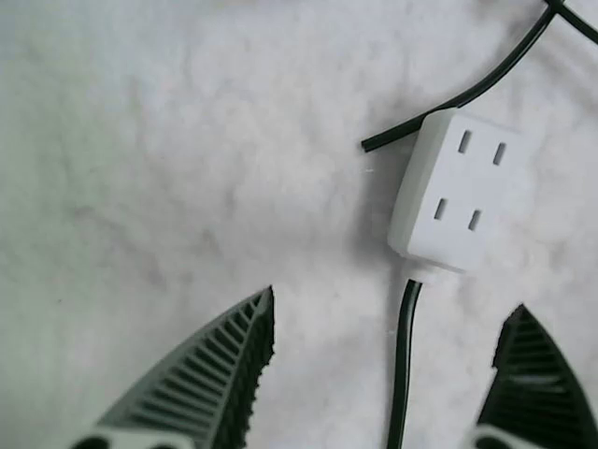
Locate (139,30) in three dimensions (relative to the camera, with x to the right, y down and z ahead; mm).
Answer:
(-59, -72, 156)

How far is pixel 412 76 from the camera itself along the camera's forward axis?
0.502ft

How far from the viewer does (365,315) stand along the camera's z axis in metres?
0.15

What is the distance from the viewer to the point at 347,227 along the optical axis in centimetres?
15.4

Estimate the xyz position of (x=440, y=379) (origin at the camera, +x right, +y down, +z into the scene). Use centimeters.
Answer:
(5.2, 5.5, 15.5)

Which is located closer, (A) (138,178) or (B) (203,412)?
(B) (203,412)

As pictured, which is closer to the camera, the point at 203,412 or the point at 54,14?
the point at 203,412

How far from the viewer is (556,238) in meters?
0.15

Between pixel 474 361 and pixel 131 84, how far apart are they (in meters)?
0.16

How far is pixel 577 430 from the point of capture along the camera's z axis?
7.7 cm

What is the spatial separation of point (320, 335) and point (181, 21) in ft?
0.41

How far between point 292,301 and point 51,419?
0.10 metres

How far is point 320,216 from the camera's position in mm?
154

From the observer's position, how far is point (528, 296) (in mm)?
153

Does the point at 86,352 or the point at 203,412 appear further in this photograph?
the point at 86,352

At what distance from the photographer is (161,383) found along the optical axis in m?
0.09

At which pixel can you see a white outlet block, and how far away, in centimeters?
(458, 192), 13.7 centimeters

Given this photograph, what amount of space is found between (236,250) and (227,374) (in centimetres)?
6.6
